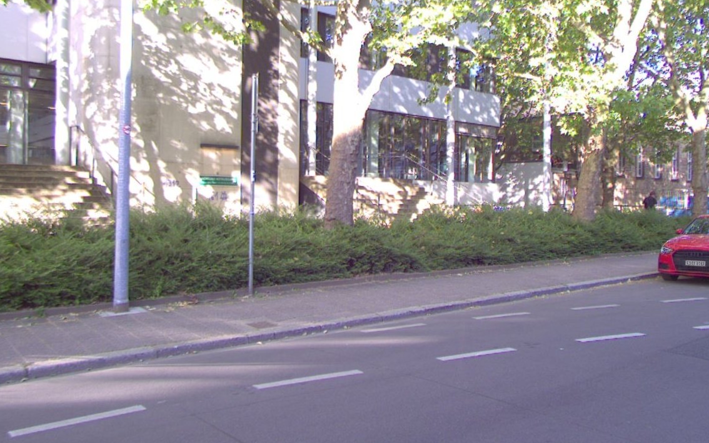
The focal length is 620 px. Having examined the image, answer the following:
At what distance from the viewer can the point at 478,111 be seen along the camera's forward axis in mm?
33494

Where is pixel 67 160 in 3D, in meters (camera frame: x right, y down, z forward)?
(-7.57, -1.55, 16.08)

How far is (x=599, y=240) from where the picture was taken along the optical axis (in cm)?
1651

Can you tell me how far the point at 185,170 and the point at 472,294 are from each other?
1009 cm

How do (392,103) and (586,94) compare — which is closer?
(586,94)

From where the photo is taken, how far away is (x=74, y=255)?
8.17m

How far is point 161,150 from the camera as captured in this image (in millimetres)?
16754

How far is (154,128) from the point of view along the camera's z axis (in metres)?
16.6

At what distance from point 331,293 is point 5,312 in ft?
14.6

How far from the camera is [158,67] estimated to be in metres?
16.6

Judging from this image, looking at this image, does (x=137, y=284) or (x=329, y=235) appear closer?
(x=137, y=284)

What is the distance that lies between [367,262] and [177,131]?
842 cm

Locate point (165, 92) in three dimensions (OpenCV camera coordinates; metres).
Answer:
(-5.19, -3.41, 16.79)

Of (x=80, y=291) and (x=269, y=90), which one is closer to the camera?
(x=80, y=291)

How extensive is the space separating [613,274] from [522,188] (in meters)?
32.0

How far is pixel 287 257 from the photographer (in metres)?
10.2

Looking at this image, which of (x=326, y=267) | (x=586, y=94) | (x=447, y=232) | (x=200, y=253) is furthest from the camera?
(x=586, y=94)

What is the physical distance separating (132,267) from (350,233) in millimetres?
3924

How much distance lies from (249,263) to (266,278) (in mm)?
428

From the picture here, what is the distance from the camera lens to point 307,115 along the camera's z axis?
21264mm

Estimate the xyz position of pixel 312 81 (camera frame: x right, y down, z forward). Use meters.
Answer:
(-1.47, -4.66, 21.25)

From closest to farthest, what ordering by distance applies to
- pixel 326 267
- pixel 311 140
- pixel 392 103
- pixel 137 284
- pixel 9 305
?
pixel 9 305 < pixel 137 284 < pixel 326 267 < pixel 311 140 < pixel 392 103

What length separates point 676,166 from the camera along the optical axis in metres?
57.2
